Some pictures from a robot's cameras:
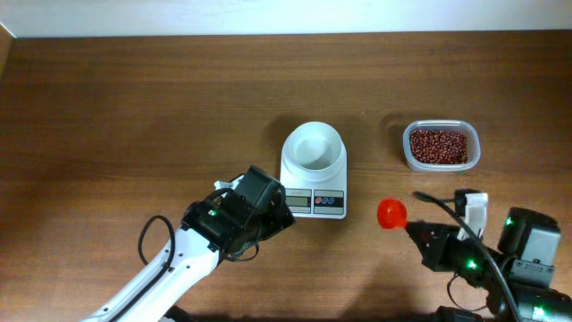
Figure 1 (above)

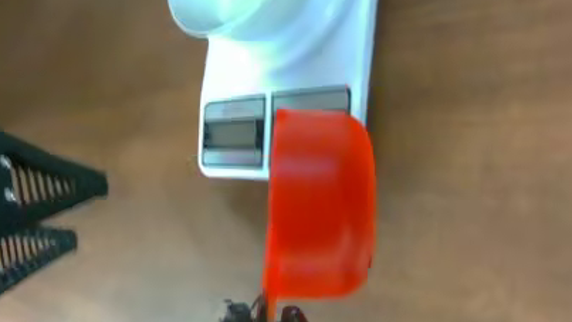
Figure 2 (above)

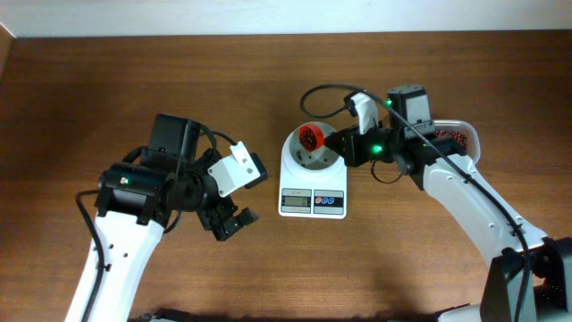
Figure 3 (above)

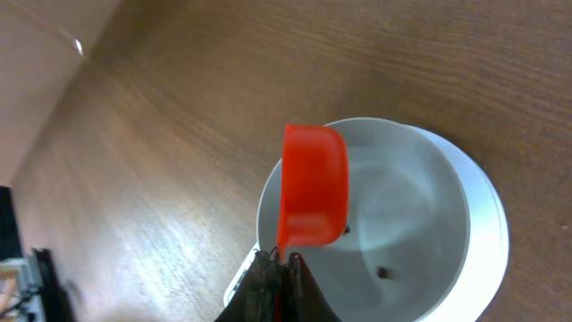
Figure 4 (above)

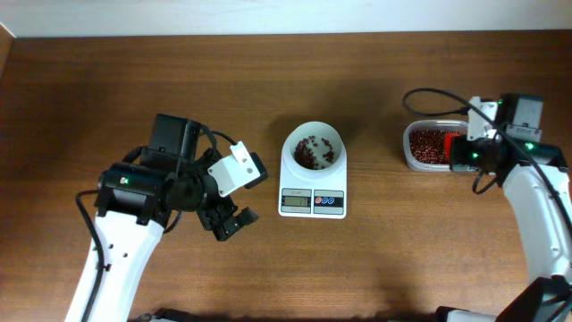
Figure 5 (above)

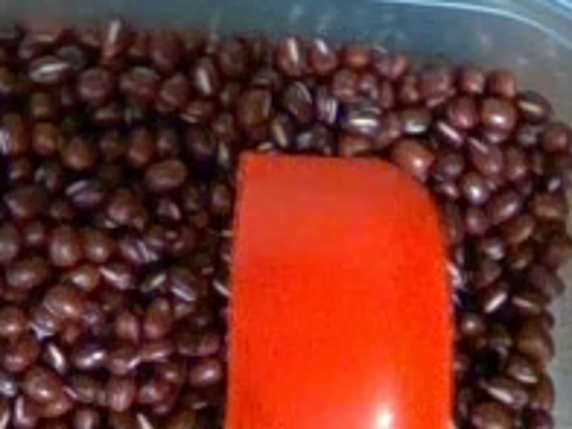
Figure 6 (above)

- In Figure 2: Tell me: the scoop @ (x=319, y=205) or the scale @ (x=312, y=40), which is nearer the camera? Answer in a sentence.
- I'd say the scoop.
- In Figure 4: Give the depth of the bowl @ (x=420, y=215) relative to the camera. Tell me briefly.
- 17.8 cm, roughly.
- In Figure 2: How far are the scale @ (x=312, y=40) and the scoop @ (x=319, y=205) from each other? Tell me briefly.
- Approximately 24.0 cm.
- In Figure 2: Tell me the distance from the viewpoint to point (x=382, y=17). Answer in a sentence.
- It's roughly 32.8 cm from the lens.
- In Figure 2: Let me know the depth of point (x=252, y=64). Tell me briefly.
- Roughly 35.8 cm.
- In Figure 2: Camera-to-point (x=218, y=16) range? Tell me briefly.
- 36.1 cm, roughly.
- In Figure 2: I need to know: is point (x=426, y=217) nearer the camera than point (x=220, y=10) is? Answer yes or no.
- Yes.
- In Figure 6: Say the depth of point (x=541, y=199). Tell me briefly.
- Maybe 18.8 cm.
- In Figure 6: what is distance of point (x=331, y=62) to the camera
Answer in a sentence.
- It's 18.5 cm away.
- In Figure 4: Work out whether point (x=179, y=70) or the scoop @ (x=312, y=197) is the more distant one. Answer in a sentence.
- Point (x=179, y=70), it's more distant.
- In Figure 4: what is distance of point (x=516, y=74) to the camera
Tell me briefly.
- Looks like 21.8 cm.
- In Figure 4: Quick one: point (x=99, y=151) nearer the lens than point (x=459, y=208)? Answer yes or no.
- No.
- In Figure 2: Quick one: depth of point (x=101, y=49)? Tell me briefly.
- 56.5 cm, roughly.
